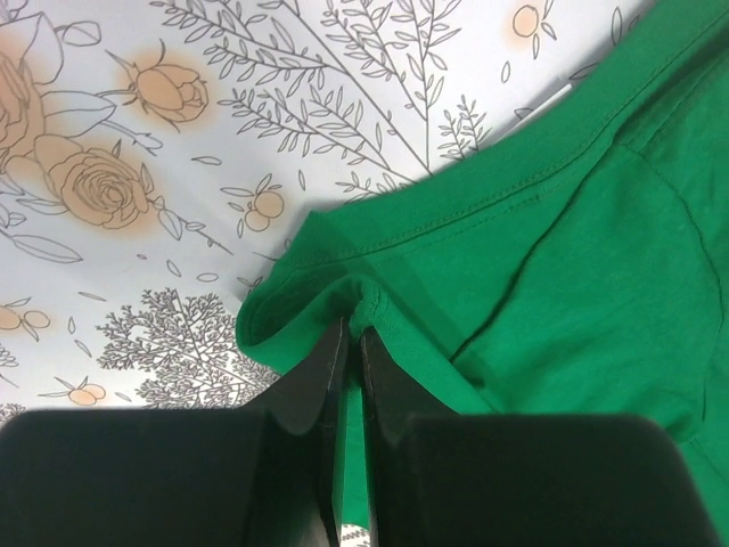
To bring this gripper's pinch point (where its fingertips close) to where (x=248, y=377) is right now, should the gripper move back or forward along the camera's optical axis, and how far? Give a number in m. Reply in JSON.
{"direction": "forward", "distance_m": 0.049}

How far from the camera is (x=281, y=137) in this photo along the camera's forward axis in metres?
0.14

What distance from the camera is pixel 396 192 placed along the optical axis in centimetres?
15.7

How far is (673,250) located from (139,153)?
20.7cm

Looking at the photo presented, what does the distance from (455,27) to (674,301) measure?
16.3 centimetres

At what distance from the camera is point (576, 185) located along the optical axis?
0.16 meters

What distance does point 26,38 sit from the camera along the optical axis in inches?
4.50

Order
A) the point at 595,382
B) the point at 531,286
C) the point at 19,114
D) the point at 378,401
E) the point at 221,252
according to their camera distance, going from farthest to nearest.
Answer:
the point at 595,382 > the point at 531,286 > the point at 221,252 > the point at 19,114 > the point at 378,401

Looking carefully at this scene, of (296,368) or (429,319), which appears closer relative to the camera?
(296,368)

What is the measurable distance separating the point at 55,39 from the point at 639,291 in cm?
23.1

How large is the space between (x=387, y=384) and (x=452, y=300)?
102mm

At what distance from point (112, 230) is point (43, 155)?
0.095ft

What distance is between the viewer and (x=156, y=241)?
15.3 centimetres

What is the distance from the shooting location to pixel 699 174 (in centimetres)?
16.6

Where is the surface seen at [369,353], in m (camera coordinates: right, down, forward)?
(0.004, 0.019, 0.111)

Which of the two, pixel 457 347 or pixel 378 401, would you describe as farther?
pixel 457 347

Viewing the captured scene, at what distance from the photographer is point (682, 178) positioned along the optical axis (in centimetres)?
16.4

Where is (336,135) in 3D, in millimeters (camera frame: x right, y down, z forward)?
(-6, -45, 142)

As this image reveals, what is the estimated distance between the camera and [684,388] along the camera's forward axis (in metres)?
0.25

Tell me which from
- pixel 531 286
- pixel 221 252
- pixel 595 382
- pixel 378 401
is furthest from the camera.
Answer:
pixel 595 382

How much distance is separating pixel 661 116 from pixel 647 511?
163 mm

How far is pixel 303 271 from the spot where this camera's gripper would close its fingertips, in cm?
2.9

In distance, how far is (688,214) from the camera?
0.571 feet

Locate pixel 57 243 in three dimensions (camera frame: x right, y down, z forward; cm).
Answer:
(-10.0, -1.1, 14.8)

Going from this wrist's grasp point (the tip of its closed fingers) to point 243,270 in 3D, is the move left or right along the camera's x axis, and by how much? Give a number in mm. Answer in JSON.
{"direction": "left", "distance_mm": 40}

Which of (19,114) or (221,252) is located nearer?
(19,114)

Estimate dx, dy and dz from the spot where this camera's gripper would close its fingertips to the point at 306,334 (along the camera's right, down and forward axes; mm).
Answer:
(-16, 2, 12)
